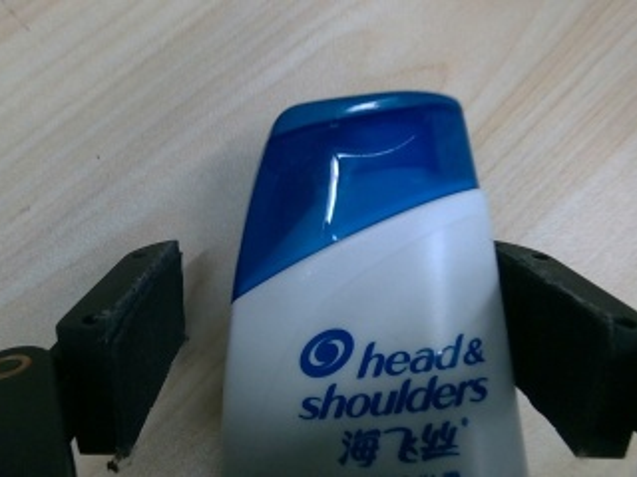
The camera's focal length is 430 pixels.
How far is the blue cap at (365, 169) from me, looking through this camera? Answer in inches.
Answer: Roughly 3.2in from the viewpoint.
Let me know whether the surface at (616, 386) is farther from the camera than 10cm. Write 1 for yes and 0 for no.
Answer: 0
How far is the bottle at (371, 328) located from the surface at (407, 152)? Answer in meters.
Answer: Looks like 0.033m.
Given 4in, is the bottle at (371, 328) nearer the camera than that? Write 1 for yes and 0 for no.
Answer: 1
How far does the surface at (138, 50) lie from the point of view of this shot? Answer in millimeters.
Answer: The camera is 113mm from the surface at (138, 50).
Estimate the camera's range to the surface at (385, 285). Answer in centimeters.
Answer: 7.6cm from the camera.
